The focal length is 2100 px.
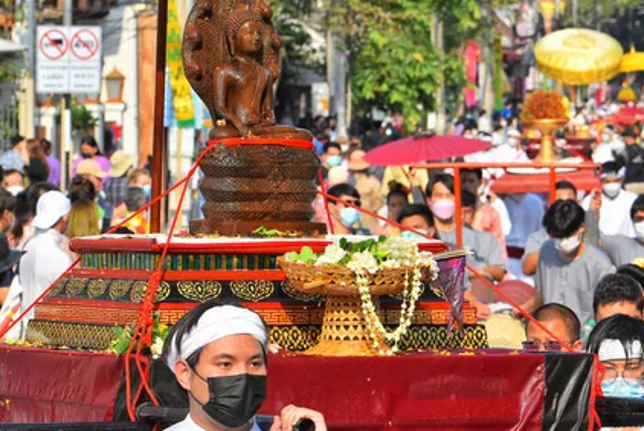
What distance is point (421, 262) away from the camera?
21.1 feet

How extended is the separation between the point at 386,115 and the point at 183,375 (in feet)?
138

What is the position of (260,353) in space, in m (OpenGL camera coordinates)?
(-0.15, -0.33, -5.06)

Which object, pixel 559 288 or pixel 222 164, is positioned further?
pixel 559 288

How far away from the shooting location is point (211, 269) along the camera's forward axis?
6574mm

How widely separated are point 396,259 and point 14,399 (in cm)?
138

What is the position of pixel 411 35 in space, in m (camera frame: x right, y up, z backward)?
(1.68, 3.38, -39.72)

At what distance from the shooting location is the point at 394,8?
39.1 meters

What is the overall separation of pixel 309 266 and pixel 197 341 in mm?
1184

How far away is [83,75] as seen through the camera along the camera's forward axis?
88.8ft

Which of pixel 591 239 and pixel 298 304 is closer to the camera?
pixel 298 304

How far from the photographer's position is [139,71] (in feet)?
152

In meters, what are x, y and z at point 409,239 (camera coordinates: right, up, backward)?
(0.27, -0.07, -6.54)

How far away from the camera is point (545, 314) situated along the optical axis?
909cm

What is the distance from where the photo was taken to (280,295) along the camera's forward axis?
6.55 m

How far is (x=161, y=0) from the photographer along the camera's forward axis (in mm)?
7448

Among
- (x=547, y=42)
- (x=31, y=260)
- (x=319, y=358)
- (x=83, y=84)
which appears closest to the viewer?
(x=319, y=358)

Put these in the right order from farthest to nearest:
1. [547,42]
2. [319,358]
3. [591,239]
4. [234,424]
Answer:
[547,42] > [591,239] > [319,358] > [234,424]

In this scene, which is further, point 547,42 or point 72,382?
point 547,42

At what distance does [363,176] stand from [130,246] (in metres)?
15.0

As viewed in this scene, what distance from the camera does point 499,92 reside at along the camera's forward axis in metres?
76.7

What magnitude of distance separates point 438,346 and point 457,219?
22.1 feet

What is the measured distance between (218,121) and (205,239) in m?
0.63
